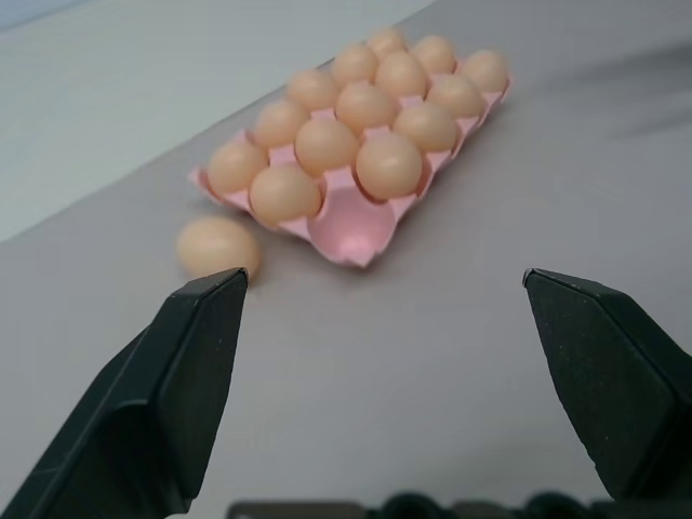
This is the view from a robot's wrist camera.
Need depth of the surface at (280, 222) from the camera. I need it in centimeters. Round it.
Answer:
About 24 cm from the camera.
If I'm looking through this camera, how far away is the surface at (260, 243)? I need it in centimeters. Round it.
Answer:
About 26 cm from the camera.
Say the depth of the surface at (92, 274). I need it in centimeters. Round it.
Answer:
Roughly 25 cm.
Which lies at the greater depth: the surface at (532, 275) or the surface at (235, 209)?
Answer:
The surface at (235, 209) lies farther out.
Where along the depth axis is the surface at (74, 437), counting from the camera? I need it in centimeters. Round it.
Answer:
I'd say 6 cm.
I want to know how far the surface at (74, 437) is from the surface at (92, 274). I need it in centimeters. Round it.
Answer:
About 23 cm, straight-line.
